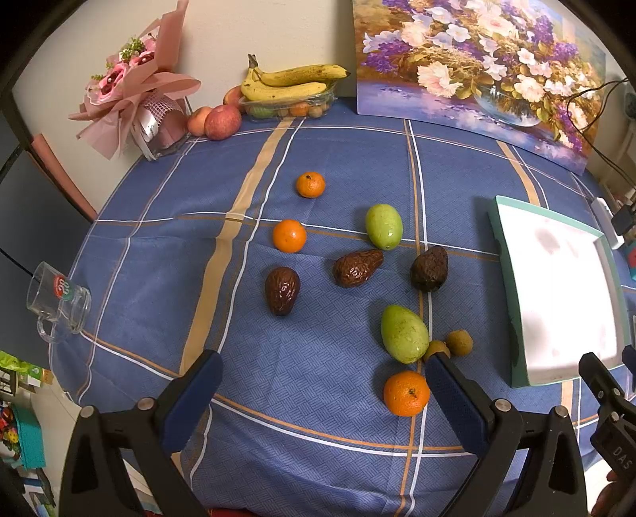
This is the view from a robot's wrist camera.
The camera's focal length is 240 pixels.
Input: To set a block down between the red fruit located at (223, 119) and the dark brown wrinkled avocado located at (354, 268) in the image, which side of the red fruit located at (223, 119) should it go on, left or right?
Output: Right.
Input: If someone wrongly assumed the red fruit located at (223, 119) and the dark brown wrinkled avocado were equally far from the camera, would they underestimate or overestimate how big the dark brown wrinkled avocado is compared with the red fruit located at (223, 119)?
Output: Overestimate.
Input: Turn this picture upside down. Is the dark brown wrinkled avocado then on the right or left of the red fruit located at (223, 119)?
Output: Left.
Input: Judging sizes from this photo as if everything were the same distance away, would you underestimate or overestimate the size of the dark brown wrinkled avocado relative to the red fruit located at (223, 119)?
Output: Overestimate.
Input: In standard image coordinates, where y grows downward, which of the dark brown wrinkled avocado or the red fruit located at (223, 119) has the smaller y value?
Output: The red fruit.
